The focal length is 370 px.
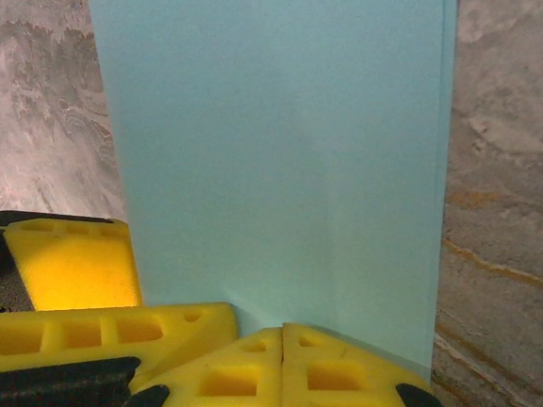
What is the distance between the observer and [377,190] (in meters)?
0.07

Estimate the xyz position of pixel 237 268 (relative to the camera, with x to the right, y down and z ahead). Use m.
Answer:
(-0.010, 0.018, 0.103)

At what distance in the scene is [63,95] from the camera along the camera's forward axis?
0.649 ft

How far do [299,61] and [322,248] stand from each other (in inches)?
1.59

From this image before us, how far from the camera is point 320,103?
0.246 ft

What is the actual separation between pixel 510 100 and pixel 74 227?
0.453 ft

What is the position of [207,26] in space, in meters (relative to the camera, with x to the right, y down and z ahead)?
(-0.016, -0.043, 0.090)

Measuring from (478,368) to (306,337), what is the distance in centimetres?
3.4

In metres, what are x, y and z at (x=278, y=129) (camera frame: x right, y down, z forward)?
(0.002, -0.017, 0.083)

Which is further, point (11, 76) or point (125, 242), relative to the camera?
point (11, 76)

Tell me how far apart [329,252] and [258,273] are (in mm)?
24

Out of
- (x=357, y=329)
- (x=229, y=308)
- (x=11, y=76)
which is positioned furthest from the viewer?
(x=11, y=76)

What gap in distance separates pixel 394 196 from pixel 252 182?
0.04 m

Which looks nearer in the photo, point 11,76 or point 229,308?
point 229,308

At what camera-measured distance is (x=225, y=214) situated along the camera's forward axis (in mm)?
101

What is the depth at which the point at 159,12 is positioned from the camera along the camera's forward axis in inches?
3.92

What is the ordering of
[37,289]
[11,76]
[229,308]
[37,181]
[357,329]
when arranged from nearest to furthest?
[357,329], [229,308], [37,289], [11,76], [37,181]

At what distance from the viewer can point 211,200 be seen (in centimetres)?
10.4

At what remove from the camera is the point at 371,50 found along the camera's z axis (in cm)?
6.5

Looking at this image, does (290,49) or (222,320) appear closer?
(290,49)

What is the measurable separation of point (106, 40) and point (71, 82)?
0.08m

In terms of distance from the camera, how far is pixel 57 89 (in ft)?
0.66

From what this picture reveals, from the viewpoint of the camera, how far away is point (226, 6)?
85mm
